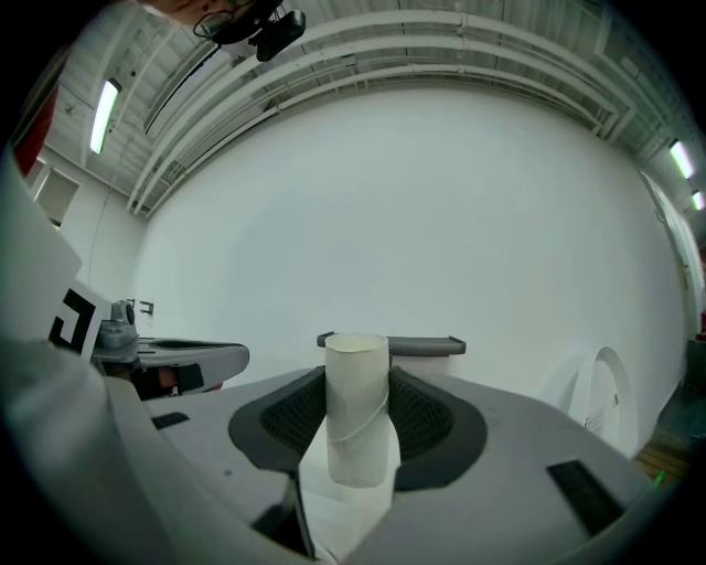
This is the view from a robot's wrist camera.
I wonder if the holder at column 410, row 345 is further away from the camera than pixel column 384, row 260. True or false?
False
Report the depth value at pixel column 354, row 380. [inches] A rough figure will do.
4 inches
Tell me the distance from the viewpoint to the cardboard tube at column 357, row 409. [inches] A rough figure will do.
4 inches
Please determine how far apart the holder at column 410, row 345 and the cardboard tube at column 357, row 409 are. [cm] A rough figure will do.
23 centimeters
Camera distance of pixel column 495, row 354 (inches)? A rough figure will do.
13 inches
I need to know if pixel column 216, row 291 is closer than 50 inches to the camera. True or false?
True
